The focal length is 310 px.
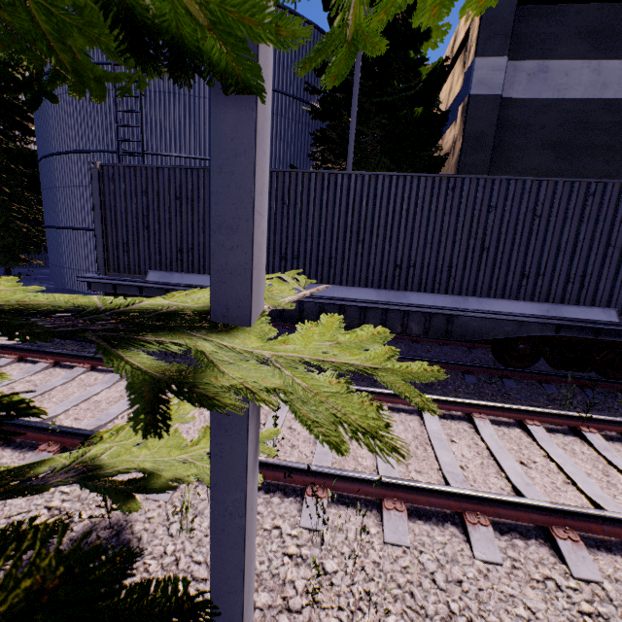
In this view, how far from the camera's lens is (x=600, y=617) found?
7.66 feet

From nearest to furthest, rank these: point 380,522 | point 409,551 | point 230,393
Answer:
point 230,393
point 409,551
point 380,522

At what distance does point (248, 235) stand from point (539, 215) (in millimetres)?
6961

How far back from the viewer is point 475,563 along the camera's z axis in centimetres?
263

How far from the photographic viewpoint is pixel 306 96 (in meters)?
13.9

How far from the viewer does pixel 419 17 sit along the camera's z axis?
87cm

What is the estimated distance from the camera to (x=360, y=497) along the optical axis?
3.27 m

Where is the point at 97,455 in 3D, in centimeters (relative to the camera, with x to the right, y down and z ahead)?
(-133, 90, 194)

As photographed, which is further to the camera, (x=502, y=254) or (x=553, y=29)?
(x=553, y=29)

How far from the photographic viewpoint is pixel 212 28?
0.83 m

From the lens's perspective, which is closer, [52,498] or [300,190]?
[52,498]

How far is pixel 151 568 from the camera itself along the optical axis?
250 cm

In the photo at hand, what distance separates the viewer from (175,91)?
12.0 meters

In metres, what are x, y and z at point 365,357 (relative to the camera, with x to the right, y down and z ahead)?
(0.20, 0.17, 1.15)

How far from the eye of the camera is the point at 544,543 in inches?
113

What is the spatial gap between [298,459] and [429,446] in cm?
181

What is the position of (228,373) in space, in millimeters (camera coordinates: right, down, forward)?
(-245, 187, 926)

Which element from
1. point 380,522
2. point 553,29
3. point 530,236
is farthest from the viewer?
point 553,29

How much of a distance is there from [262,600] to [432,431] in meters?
3.04

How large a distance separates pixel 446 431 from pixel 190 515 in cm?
355

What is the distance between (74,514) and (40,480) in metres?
1.87

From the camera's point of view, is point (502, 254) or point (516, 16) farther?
point (516, 16)

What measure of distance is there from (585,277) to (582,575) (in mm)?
5578
